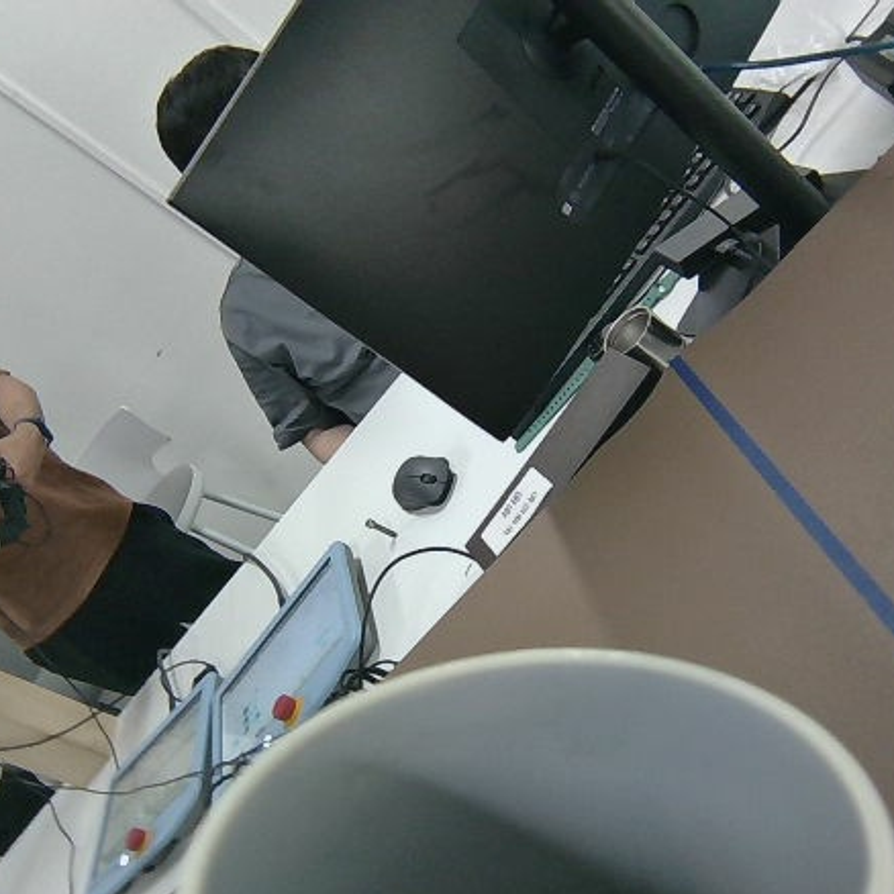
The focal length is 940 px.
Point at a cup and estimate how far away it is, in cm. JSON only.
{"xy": [529, 815], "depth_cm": 16.3}
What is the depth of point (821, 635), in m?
0.483
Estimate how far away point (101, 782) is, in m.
1.575
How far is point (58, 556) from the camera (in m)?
1.832
